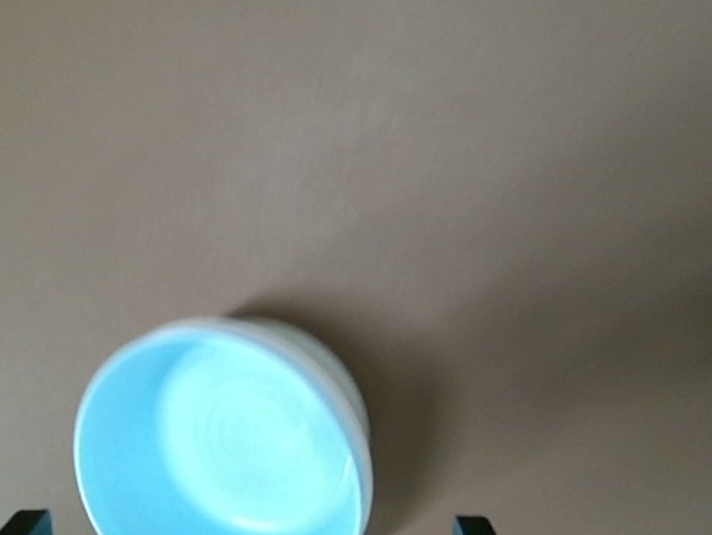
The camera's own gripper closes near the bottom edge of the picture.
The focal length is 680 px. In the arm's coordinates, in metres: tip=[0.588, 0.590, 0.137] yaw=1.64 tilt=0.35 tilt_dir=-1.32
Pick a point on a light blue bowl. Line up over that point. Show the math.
Light blue bowl: at (225, 472)
Going straight down, the gripper lands at: (384, 364)
Error right in the image ≈ -0.069 m
Error up in the image ≈ -0.051 m
Image right, in the arm's axes = (cos(yaw), sin(yaw)) = (cos(1.64), sin(1.64)) = (-0.069, 0.998)
Image up, in the arm's axes = (-sin(yaw), cos(yaw)) = (-0.998, -0.069)
Move = error right * image right + error up * image up = -0.069 * (-0.069, 0.998) + (-0.051) * (-0.998, -0.069) = (0.056, -0.065) m
Target = tip + move = (0.588, 0.590) + (0.056, -0.065) = (0.644, 0.525) m
Distance to move = sqrt(0.056^2 + (-0.065)^2) = 0.086 m
Lined up before moving (within 0.02 m)? 0.086 >= 0.02, so no
